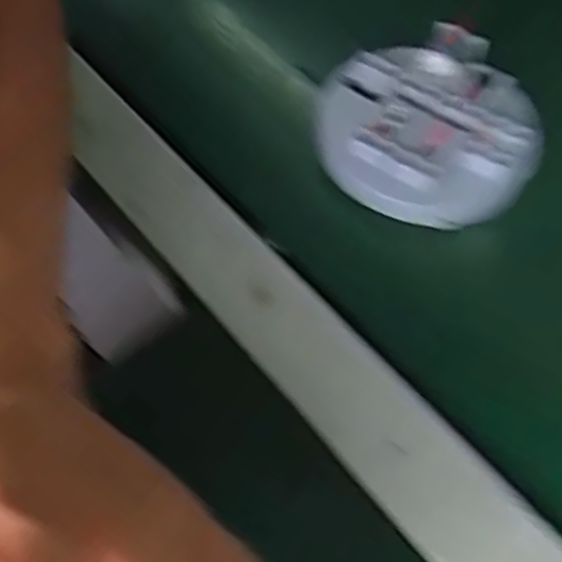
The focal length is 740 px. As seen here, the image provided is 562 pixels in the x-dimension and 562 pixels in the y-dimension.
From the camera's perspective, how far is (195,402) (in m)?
0.31

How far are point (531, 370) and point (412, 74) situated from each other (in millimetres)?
744

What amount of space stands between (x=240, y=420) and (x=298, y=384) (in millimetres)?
28

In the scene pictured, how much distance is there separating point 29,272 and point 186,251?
82 mm

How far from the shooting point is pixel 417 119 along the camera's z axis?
0.36 meters

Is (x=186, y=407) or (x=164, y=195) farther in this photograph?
(x=164, y=195)

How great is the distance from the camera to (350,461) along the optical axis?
0.943ft

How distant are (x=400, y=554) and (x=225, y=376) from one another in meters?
0.10

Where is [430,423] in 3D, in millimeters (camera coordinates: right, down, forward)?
(59, 56, 295)

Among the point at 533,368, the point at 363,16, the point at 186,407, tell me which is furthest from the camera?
the point at 533,368

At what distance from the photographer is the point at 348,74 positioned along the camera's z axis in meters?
0.37

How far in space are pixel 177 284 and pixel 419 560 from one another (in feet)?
0.50

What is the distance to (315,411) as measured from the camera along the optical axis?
295 millimetres

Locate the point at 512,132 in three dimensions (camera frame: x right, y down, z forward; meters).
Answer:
(0.110, -0.071, 0.348)

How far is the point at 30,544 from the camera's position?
18.7cm

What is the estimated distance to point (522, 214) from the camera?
79.6cm

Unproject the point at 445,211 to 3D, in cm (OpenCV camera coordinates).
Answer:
(7.5, -3.2, 33.8)

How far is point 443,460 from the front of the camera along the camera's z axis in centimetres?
28.8

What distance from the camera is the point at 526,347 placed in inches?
38.49

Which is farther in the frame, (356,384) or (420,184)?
(420,184)

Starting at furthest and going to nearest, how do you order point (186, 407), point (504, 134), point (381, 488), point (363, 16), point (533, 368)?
point (533, 368) > point (363, 16) > point (504, 134) > point (186, 407) > point (381, 488)

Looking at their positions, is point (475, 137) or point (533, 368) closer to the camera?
point (475, 137)

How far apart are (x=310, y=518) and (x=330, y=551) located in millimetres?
14
